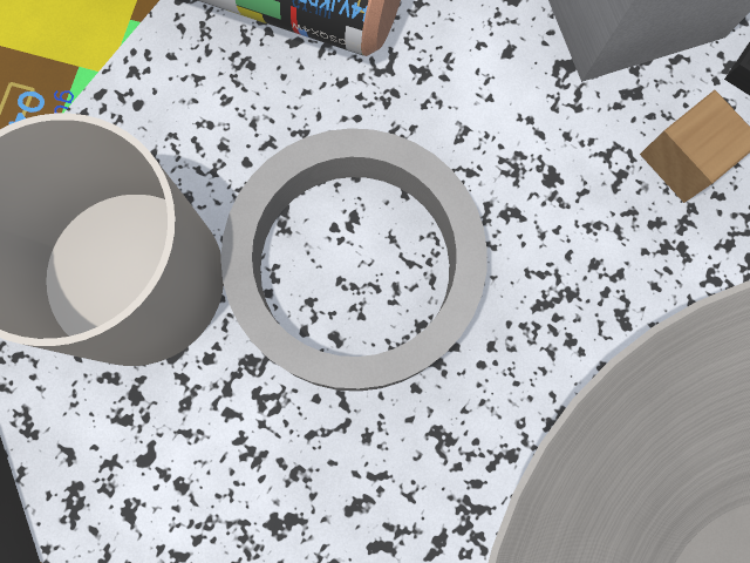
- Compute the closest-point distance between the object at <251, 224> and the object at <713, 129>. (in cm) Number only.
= 7.8
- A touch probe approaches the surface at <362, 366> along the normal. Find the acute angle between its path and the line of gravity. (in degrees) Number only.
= 0
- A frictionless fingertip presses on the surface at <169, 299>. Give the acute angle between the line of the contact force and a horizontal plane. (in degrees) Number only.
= 0
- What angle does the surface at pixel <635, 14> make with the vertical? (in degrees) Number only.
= 0
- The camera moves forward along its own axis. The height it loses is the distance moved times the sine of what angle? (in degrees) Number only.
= 79
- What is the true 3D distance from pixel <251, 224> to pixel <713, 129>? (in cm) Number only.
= 17.9
